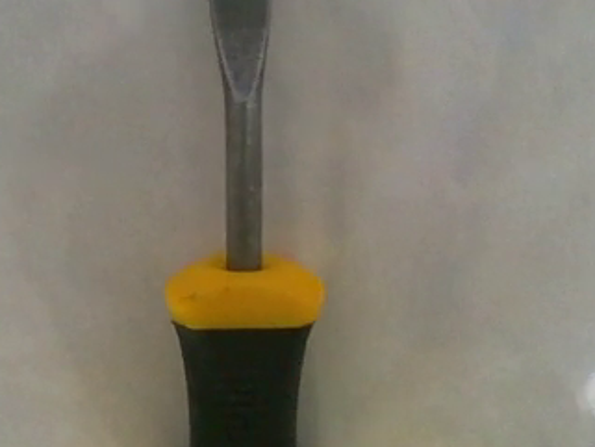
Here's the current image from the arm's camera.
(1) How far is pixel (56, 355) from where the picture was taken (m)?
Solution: 0.087 metres, roughly.
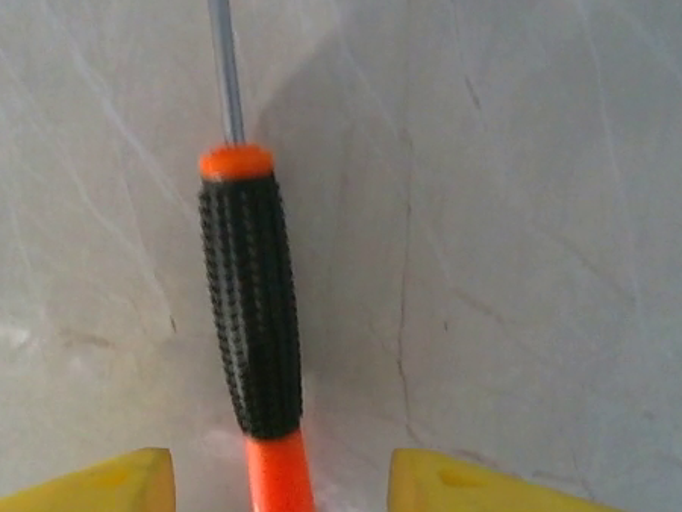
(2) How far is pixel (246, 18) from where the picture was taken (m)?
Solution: 0.090 metres, roughly.
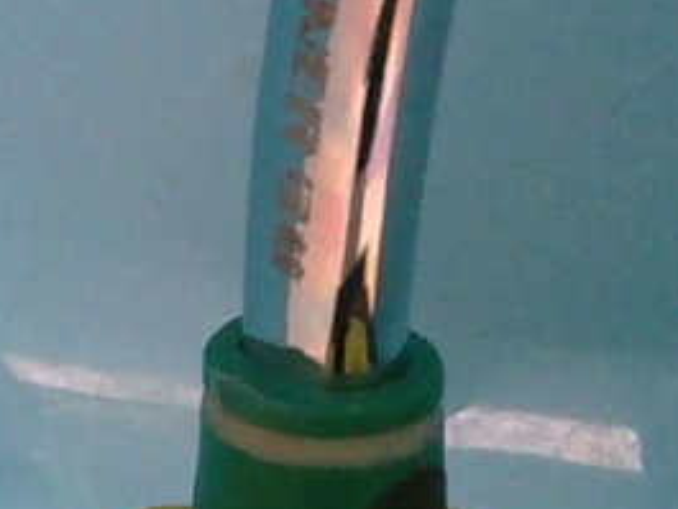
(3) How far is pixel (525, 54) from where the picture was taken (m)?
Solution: 0.099 metres, roughly.
